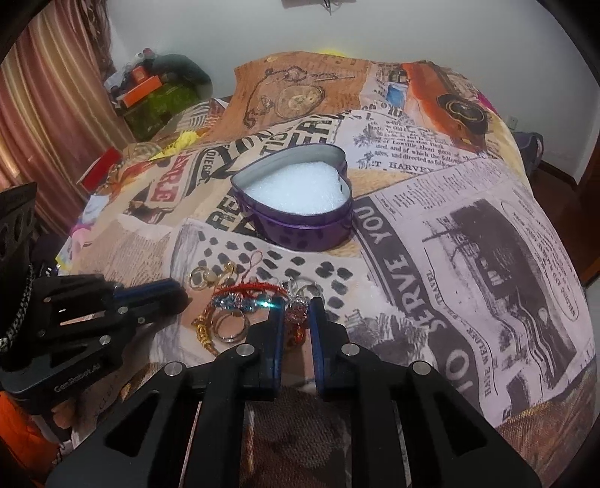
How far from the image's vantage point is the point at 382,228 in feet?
0.534

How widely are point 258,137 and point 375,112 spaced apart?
0.688 ft

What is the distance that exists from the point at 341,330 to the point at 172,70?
5.766 feet

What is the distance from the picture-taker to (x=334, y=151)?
0.634 ft

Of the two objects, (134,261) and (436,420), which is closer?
(436,420)

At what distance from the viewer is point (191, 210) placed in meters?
0.216

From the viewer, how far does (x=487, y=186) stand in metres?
0.166

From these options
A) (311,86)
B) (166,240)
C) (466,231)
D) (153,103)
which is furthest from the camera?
(153,103)

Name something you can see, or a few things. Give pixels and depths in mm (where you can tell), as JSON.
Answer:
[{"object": "printed newspaper-pattern cloth", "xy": [469, 233], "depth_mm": 142}, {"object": "curtain", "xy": [45, 113]}, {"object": "bracelet", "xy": [255, 287]}, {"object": "red beaded charm", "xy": [296, 319], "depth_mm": 125}]

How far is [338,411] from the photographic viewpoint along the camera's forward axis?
7.8 cm

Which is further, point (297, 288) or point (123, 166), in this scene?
point (123, 166)

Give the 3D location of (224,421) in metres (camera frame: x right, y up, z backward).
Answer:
(-0.018, -0.045, -0.046)

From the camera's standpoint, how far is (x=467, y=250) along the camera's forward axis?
133mm

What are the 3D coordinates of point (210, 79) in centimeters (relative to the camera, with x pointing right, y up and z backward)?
(-59.7, 123.1, -128.9)

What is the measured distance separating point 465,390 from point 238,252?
0.175m

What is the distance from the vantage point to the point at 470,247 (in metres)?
0.134

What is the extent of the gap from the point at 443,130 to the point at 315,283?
47.7 centimetres

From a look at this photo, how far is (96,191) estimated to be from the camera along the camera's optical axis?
0.707 metres
